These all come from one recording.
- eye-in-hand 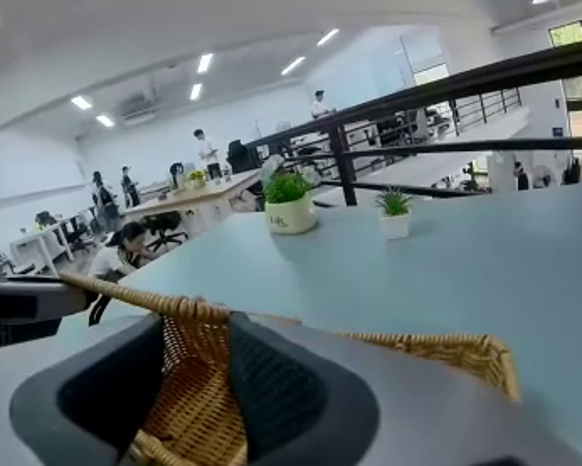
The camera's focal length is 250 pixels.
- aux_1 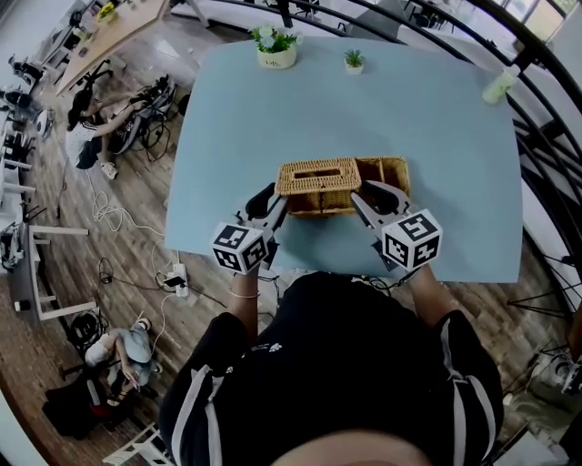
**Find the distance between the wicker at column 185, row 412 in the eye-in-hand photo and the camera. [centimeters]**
21

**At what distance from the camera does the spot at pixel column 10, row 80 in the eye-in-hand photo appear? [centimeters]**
123

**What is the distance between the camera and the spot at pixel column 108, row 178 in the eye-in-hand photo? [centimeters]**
403

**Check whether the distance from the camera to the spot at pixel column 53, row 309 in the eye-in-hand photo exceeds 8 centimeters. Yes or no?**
Yes

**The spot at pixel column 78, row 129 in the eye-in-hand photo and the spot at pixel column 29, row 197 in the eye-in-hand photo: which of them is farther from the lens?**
spot at pixel column 78, row 129 in the eye-in-hand photo

